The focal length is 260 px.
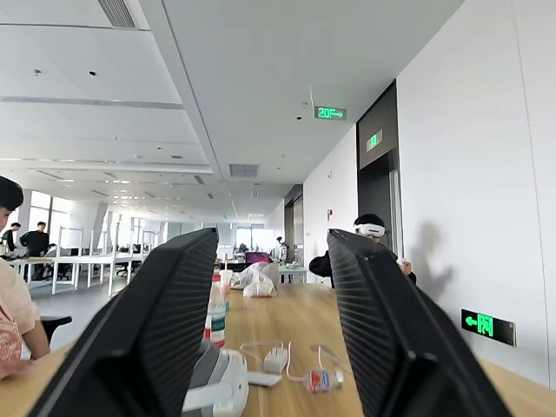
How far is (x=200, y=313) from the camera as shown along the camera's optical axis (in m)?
0.08

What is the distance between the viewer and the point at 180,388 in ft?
0.23

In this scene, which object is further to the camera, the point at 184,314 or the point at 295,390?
the point at 295,390

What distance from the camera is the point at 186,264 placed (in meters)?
0.07

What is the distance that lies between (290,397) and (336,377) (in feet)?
0.36

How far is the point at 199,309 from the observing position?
0.273ft

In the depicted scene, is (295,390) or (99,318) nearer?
(99,318)

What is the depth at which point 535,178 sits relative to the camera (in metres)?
1.09

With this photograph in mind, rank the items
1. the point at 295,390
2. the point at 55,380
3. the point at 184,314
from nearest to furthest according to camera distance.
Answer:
the point at 55,380 < the point at 184,314 < the point at 295,390

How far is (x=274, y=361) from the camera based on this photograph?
0.60 m

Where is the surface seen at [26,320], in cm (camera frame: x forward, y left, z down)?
(86.4, 84.2, 32.3)

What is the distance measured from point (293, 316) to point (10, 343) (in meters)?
0.81

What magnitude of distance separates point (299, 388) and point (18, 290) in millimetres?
969

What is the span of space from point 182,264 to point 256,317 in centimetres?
101.9

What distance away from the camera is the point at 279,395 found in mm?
510

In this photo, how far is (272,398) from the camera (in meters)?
0.50

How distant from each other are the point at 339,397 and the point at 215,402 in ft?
0.81

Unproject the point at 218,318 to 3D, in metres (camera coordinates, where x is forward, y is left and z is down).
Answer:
(0.648, 0.151, 0.235)

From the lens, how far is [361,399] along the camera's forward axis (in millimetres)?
72

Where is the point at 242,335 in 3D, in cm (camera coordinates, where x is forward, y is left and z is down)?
(82.2, 11.5, 35.2)

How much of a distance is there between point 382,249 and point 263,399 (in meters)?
0.54

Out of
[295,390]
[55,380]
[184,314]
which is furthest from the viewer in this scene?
[295,390]
